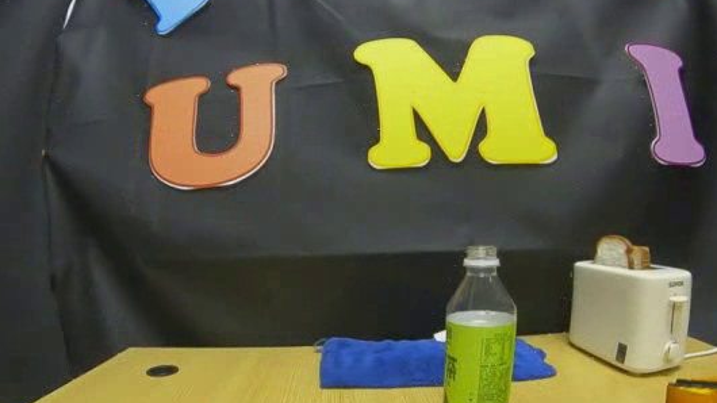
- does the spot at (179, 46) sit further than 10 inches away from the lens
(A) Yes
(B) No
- A
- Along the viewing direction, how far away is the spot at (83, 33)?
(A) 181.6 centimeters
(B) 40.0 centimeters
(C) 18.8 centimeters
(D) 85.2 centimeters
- D
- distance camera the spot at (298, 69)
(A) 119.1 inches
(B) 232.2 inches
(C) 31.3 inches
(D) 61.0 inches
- C
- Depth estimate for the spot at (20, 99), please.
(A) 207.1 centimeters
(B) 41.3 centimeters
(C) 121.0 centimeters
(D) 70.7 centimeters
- D
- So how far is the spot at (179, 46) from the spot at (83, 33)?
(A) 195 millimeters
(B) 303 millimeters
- B
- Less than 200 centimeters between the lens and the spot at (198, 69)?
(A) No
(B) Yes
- B
